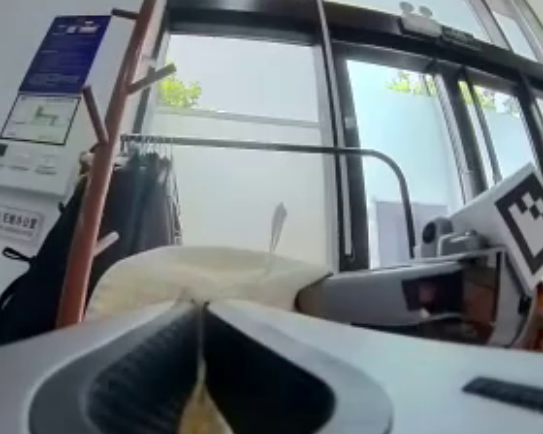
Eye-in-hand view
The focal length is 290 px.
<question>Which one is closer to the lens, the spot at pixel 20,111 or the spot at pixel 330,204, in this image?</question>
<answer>Comparing the spot at pixel 20,111 with the spot at pixel 330,204, the nearer to the camera is the spot at pixel 20,111.</answer>
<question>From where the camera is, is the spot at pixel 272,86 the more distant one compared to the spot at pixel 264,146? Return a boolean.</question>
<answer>true</answer>
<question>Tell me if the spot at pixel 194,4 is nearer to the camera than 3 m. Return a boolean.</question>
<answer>true</answer>
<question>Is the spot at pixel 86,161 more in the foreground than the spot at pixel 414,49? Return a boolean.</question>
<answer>true</answer>
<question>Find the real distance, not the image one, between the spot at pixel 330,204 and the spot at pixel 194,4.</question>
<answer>distance from the spot at pixel 330,204 to the spot at pixel 194,4 is roughly 1.31 m</answer>
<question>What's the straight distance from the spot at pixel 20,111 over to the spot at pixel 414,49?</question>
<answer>The actual distance between the spot at pixel 20,111 and the spot at pixel 414,49 is close to 2.16 m.</answer>
